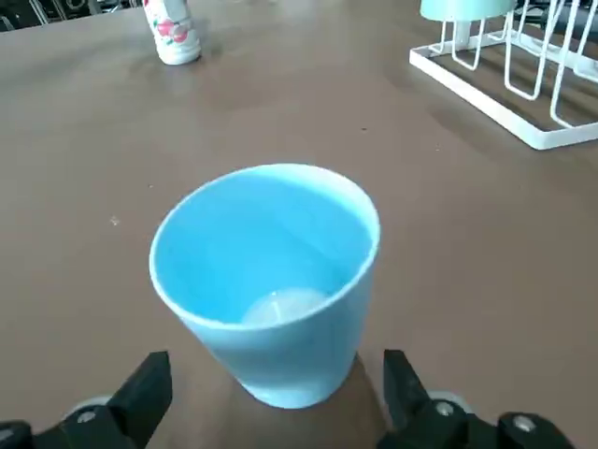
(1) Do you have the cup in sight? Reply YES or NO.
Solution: YES
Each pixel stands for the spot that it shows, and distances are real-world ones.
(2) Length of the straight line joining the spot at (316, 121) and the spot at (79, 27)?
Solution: It comes to 77.3 cm.
